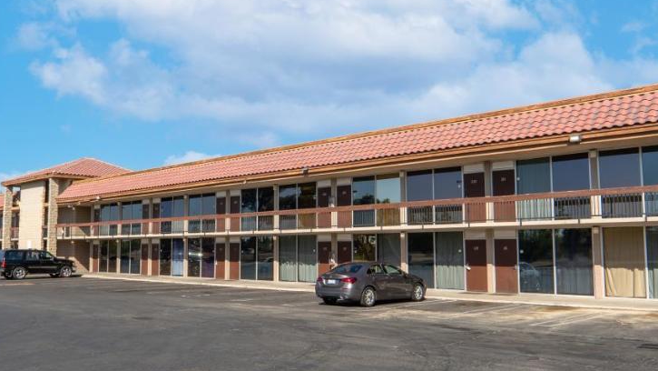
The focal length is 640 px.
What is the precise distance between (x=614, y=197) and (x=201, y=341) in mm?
17297

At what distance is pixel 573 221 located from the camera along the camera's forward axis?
24.5 metres

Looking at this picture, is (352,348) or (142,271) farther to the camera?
(142,271)

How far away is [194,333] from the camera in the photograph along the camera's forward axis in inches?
538

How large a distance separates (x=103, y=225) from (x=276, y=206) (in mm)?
18967

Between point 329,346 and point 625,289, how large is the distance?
15.8 m

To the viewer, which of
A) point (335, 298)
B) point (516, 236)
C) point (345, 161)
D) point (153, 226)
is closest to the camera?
point (335, 298)

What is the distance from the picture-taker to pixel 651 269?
77.1 ft

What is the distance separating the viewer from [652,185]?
23441 millimetres

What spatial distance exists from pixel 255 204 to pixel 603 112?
19551 millimetres

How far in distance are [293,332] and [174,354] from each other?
3.83 meters

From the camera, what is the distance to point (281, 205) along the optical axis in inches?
1411

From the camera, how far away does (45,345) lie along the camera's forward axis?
1164cm

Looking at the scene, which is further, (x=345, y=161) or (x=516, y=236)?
(x=345, y=161)

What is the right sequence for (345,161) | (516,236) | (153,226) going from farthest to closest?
(153,226) > (345,161) > (516,236)

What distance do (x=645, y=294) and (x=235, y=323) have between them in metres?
15.4

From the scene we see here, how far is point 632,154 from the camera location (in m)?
24.1

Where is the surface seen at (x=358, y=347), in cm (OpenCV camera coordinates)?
(52, 308, 1216)

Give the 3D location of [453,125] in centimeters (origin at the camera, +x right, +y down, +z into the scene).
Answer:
(546, -264, 2908)

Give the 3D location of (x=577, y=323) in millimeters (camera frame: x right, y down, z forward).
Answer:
(6381, 3571, 17180)

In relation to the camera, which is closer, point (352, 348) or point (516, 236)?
point (352, 348)

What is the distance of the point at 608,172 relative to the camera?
24491 millimetres

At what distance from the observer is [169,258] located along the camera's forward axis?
141 ft
